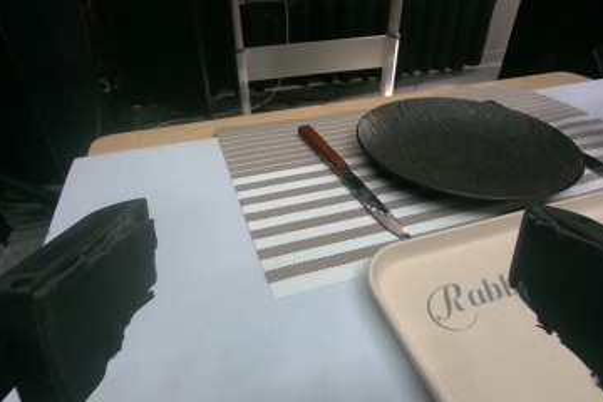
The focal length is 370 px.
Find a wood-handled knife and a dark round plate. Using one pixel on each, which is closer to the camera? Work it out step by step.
Wood-handled knife: at (350, 178), depth: about 33.8 cm
Dark round plate: at (471, 144), depth: about 37.5 cm
Comparison: 33.8 < 37.5
Closer to the camera: wood-handled knife
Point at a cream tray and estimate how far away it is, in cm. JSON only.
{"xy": [461, 334], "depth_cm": 20.8}
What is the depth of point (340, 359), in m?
0.201
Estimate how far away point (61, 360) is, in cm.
6.0
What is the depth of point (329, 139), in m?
0.409
